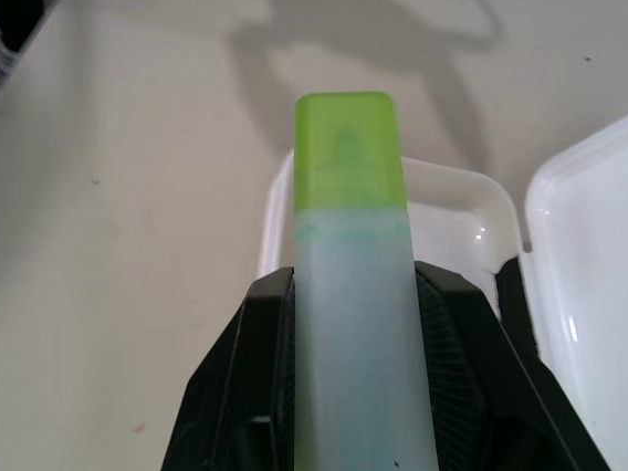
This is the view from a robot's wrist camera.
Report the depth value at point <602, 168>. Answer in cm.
As far as I can tell, point <602, 168> is 17.6 cm from the camera.
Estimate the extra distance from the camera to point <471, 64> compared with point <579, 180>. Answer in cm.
Compared with point <579, 180>, point <471, 64> is farther from the lens by 5.1 cm.
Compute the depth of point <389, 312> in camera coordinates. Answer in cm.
The estimated depth of point <389, 312> from the camera is 8.4 cm.
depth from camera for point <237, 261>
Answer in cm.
In this image, the depth of point <237, 261> is roughly 16.1 cm.
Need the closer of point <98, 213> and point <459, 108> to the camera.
For point <98, 213> versus point <459, 108>, closer to the camera is point <98, 213>.
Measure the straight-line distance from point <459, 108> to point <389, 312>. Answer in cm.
The 3D distance between point <459, 108> and point <389, 312> comes to 16.8 cm.
